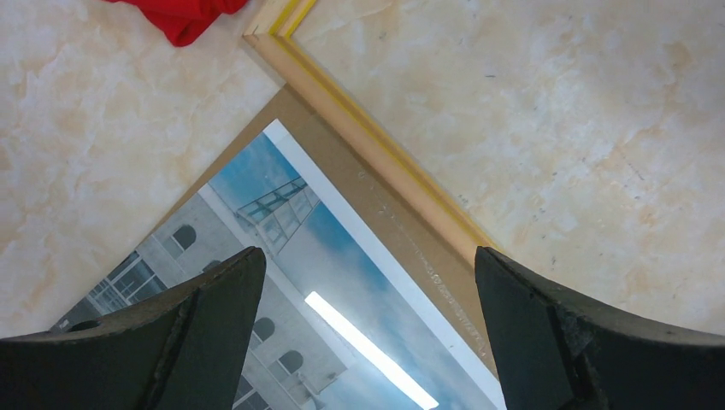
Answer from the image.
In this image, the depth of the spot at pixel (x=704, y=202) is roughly 259 millimetres.
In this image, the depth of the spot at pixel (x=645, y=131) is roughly 258 millimetres.
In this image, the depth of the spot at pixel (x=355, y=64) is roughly 273 millimetres.
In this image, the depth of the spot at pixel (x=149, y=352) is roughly 71 millimetres.
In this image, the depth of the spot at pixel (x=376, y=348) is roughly 291 millimetres.
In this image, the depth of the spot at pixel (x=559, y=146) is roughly 265 millimetres.
